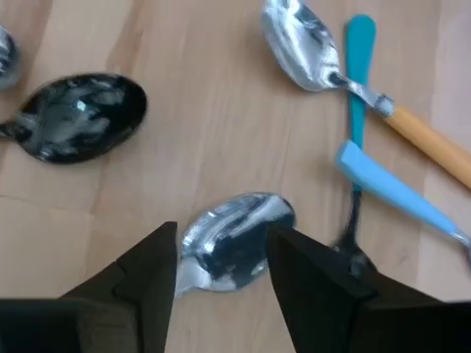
What's the actual width across the crossing blue handle at pixel (362, 170)?
Answer:
Around 0.014 metres, I'd say.
What is the direct line distance between the silver spoon at pixel (222, 252) and the crossing blue handle at pixel (362, 170)?
Answer:
0.085 metres or so.
Which of these is closer to the viewer: the black-bowled spoon at pixel (81, 116) or the crossing blue handle at pixel (362, 170)?
Answer:
The black-bowled spoon is nearer the lens.
